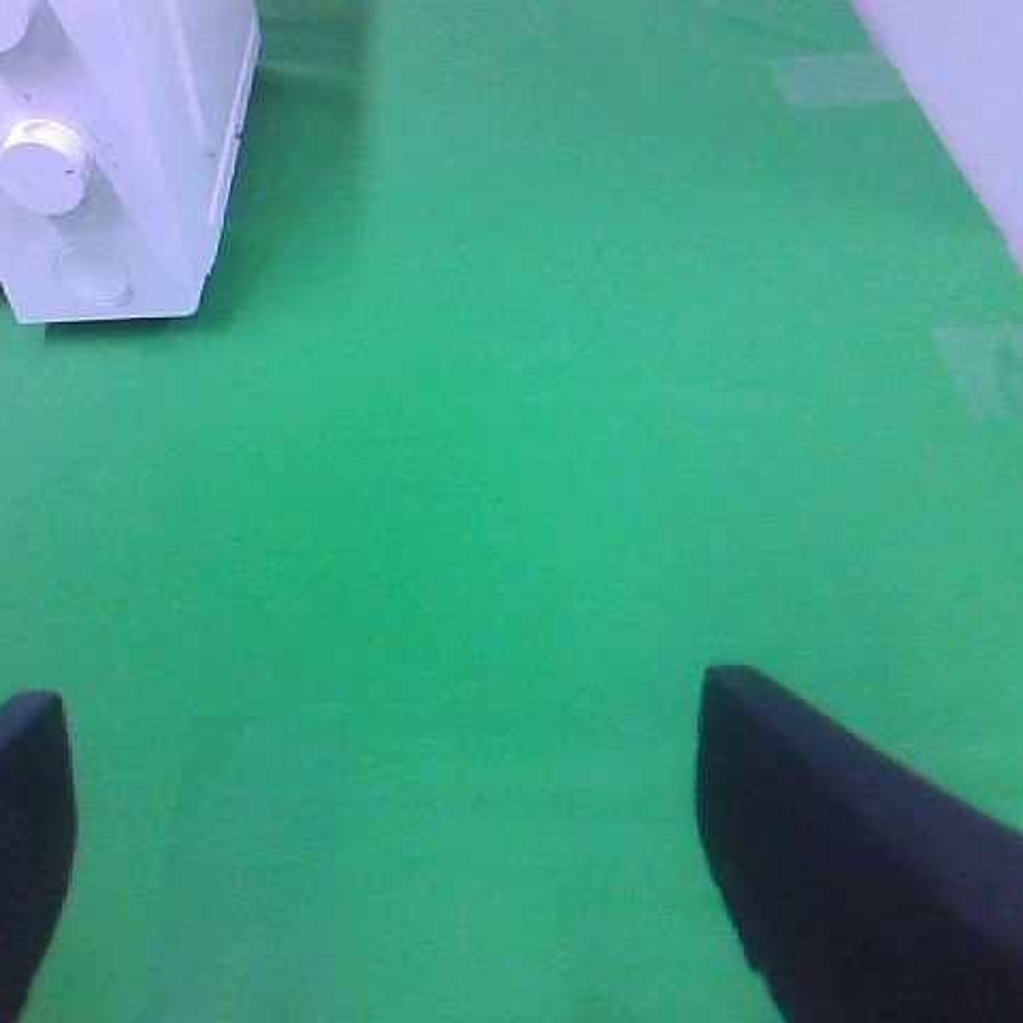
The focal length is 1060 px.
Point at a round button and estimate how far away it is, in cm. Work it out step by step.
Location: (43, 158)
Endpoints: (42, 120), (42, 214)
Apparent size = 214 - 120 = 94 px
Actual size: about 3.8 cm
Depth = focal length * actual size / apparent size = 1060 * 3.8 / 94 = 42.9 cm
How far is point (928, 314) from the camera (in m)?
0.511
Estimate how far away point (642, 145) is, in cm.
61.6
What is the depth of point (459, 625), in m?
0.417
